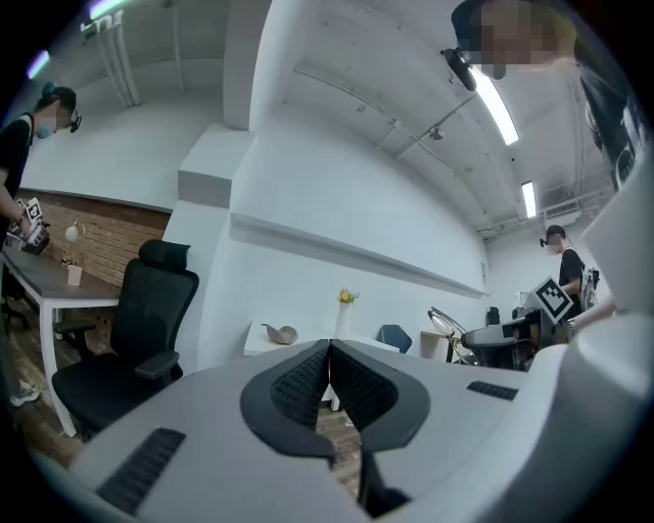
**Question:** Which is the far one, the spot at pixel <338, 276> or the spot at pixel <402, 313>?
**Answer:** My answer is the spot at pixel <402, 313>.

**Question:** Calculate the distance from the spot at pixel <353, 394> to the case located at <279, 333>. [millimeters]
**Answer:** ~667 mm

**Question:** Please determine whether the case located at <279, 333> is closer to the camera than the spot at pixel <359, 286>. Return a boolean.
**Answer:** True

